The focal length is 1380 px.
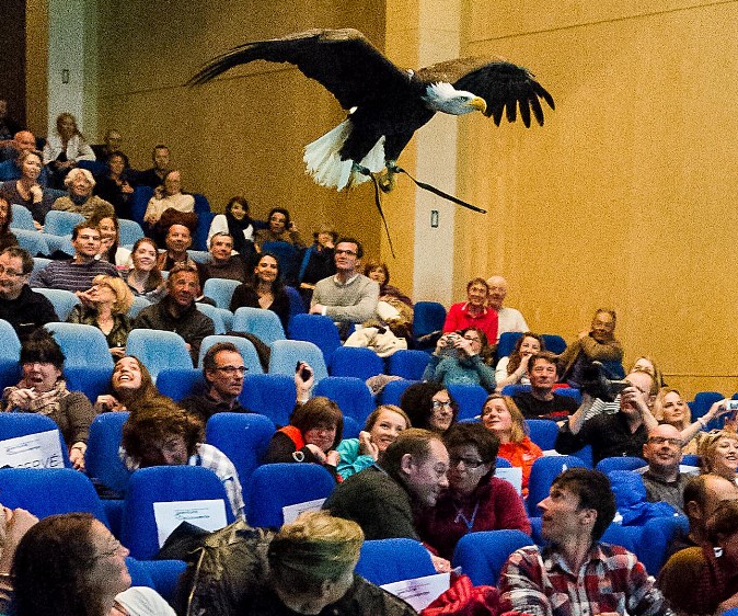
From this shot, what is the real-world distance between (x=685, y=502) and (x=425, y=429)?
2.69ft

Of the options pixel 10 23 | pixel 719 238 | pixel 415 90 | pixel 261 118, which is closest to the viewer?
pixel 415 90

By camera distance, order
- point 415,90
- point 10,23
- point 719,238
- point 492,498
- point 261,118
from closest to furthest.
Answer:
point 492,498 → point 415,90 → point 719,238 → point 261,118 → point 10,23

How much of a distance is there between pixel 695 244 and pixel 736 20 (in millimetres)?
1241

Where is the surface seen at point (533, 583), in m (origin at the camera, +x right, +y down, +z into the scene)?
(0.36, 0.60, 2.96)

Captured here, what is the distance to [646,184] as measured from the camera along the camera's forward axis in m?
8.07

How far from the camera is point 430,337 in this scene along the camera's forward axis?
7316mm

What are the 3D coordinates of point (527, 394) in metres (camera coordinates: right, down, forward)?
(0.71, 0.38, 6.14)

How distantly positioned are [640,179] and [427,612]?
5.75m

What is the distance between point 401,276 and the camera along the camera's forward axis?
8.58 m

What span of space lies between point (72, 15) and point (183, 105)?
4.41 ft

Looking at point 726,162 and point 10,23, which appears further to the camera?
point 10,23

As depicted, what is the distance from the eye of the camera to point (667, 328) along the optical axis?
7898mm

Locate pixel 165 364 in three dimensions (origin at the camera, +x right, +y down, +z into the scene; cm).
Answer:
(-76, 21, 523)

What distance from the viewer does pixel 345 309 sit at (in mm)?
7229

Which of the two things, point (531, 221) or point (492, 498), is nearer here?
point (492, 498)

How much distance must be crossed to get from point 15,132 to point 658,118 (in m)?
5.13

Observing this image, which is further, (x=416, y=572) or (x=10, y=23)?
(x=10, y=23)

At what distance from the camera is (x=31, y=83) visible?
442 inches

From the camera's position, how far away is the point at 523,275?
8.66m

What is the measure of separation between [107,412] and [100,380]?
1.50 feet

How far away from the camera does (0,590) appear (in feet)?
7.90

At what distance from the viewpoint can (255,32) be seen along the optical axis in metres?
10.2
